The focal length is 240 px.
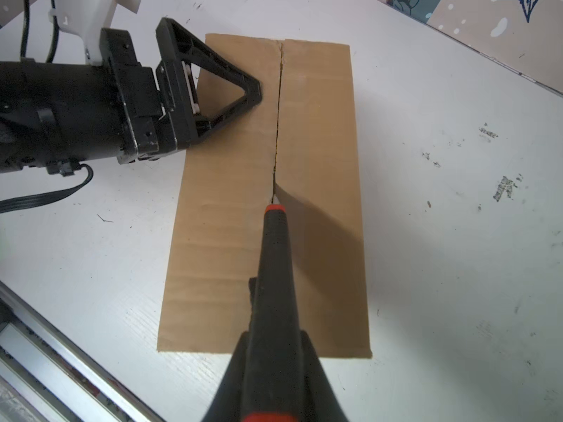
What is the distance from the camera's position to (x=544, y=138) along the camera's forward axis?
1.324 ft

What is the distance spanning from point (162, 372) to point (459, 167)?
1.615 feet

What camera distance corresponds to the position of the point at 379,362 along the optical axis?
11.74 inches

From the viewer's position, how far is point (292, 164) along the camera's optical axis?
0.178m

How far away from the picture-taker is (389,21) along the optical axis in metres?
0.446

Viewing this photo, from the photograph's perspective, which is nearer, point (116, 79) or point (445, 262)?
point (116, 79)

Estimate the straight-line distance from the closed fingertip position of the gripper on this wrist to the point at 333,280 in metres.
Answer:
0.075

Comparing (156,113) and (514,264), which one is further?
(514,264)

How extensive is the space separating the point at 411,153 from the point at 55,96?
41.4 centimetres

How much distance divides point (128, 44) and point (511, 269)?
48.9 cm

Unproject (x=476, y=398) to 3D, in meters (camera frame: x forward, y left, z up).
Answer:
(0.297, -0.236, -0.213)

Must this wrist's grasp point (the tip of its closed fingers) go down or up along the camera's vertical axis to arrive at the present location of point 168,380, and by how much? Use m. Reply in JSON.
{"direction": "down", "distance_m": 0.136}

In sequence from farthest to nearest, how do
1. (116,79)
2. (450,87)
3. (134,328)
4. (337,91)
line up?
1. (450,87)
2. (134,328)
3. (337,91)
4. (116,79)

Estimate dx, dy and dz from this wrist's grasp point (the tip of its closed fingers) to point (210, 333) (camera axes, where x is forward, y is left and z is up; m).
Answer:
(0.051, 0.040, -0.022)

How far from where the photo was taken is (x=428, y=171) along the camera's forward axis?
0.371 metres

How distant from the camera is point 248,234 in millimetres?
163

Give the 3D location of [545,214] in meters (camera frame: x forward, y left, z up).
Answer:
(0.367, -0.397, -0.004)

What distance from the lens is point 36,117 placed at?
12.8 cm

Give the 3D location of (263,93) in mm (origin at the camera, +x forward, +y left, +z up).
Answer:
(191, 15, 89)

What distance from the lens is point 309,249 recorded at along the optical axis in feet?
0.536

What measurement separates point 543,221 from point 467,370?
0.241m

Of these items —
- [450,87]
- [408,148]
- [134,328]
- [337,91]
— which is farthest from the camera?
[450,87]

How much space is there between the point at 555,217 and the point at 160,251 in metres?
0.574

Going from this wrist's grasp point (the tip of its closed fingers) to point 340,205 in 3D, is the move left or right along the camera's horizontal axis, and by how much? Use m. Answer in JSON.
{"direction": "right", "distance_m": 0.046}

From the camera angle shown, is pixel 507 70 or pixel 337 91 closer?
pixel 337 91

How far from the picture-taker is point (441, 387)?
29.7 cm

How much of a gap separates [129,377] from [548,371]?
0.514m
